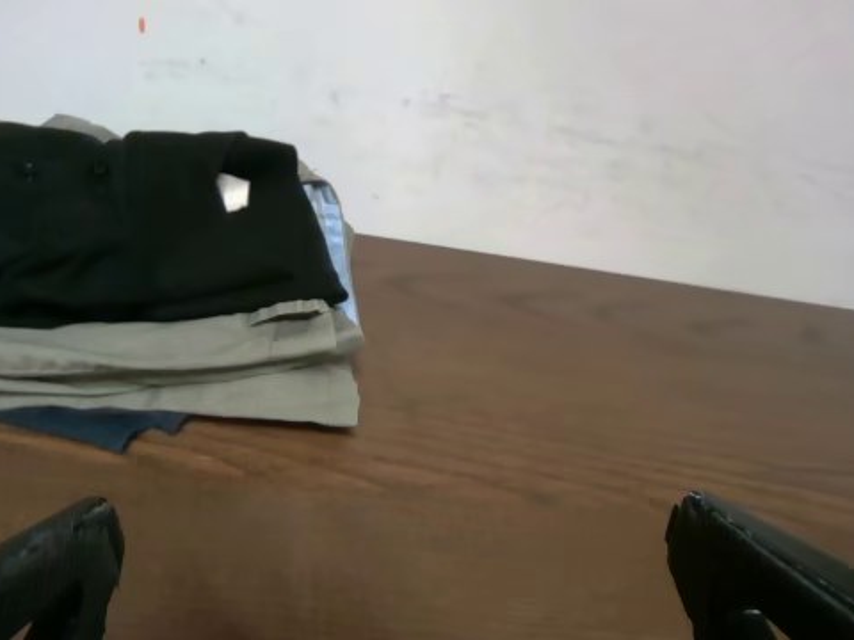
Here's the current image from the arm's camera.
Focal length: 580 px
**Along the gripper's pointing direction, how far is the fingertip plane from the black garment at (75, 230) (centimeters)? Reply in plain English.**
The along-axis distance from the fingertips to the black garment at (75, 230) works out to 23.8 centimeters.

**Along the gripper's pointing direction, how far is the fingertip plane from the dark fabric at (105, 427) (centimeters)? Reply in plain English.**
The along-axis distance from the fingertips to the dark fabric at (105, 427) works out to 18.7 centimeters.

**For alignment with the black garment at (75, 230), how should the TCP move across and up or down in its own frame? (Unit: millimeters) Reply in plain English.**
The sideways and vertical offset from the gripper's axis to the black garment at (75, 230) is 179 millimeters left and 23 millimeters down.

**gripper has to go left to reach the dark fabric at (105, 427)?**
Yes

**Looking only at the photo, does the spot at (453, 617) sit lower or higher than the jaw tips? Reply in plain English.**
The spot at (453, 617) is lower in the photo.

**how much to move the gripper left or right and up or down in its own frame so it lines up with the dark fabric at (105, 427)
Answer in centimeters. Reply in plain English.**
The alignment correction needed for the dark fabric at (105, 427) in the gripper's frame is 16.0 centimeters left and 12.0 centimeters down.

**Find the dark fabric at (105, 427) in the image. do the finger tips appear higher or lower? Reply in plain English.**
The finger tips are lower in the image.

